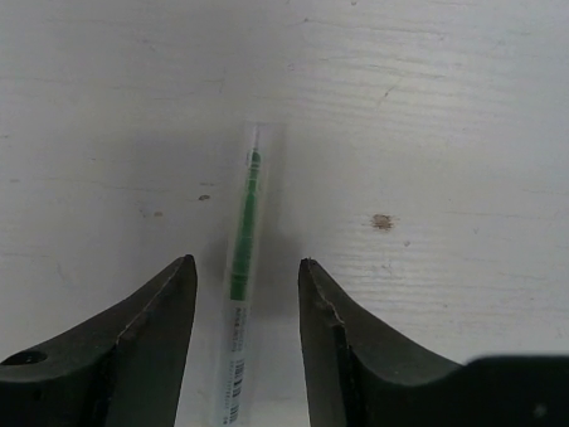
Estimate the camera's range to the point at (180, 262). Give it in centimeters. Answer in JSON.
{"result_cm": 13.8}

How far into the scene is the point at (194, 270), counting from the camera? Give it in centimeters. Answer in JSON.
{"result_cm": 14.3}

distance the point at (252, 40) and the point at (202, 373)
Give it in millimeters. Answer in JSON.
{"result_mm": 108}

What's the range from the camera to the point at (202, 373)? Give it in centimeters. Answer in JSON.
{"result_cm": 16.6}

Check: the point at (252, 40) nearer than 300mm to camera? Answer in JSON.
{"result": true}

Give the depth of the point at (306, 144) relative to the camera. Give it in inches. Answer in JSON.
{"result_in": 5.8}

